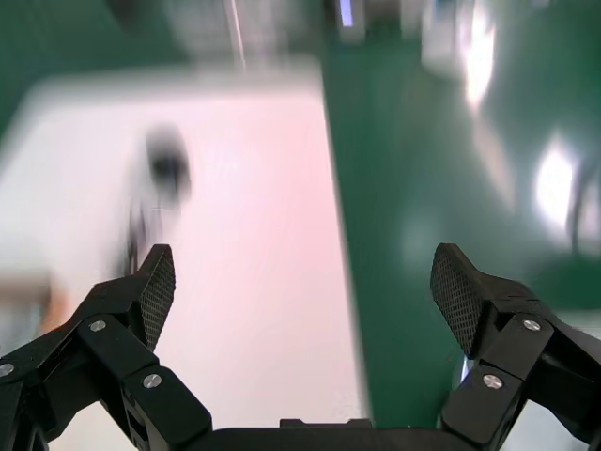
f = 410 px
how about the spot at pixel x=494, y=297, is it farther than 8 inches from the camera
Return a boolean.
false
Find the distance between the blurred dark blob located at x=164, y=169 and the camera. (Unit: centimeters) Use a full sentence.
From the viewpoint of this photo, the blurred dark blob located at x=164, y=169 is 41.4 centimeters away.
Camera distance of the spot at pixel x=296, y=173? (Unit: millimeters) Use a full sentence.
The spot at pixel x=296, y=173 sits 408 millimeters from the camera.
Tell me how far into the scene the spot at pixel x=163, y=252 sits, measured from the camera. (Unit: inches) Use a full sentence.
The camera is separated from the spot at pixel x=163, y=252 by 5.7 inches.
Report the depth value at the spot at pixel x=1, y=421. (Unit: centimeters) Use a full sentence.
From the lens, the spot at pixel x=1, y=421 is about 7.5 centimeters away.
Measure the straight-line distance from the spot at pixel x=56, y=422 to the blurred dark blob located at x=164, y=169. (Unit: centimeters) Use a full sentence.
The spot at pixel x=56, y=422 and the blurred dark blob located at x=164, y=169 are 34.3 centimeters apart.
